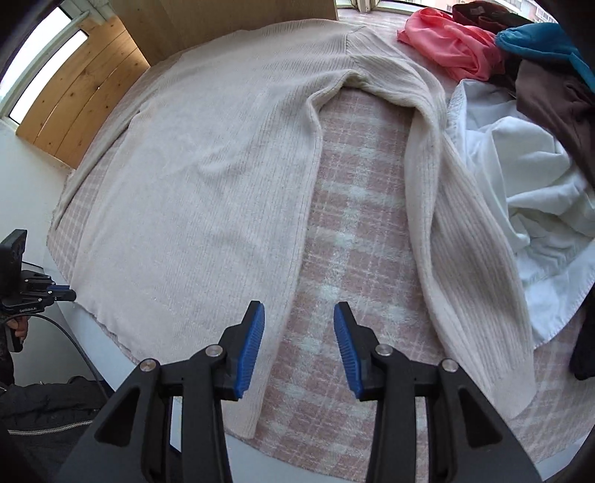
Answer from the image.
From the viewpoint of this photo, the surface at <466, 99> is 15.4cm away.
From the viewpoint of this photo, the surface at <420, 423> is 12.1cm away.
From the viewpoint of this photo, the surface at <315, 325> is 16.1cm away.
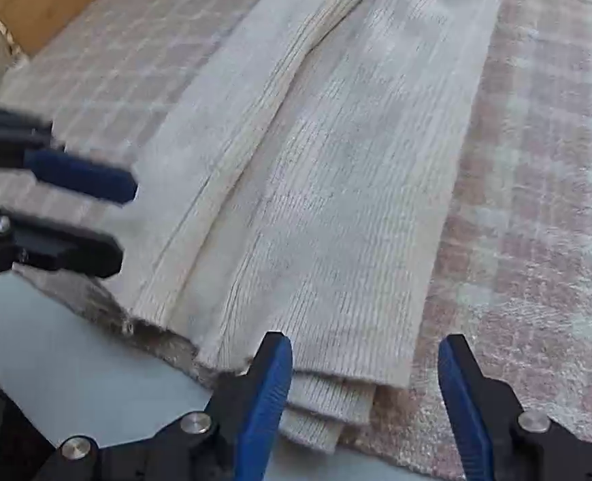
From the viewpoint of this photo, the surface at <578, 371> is 13.9cm away.
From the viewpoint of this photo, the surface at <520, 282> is 16.5cm away.
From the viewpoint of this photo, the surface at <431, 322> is 16.9cm away.
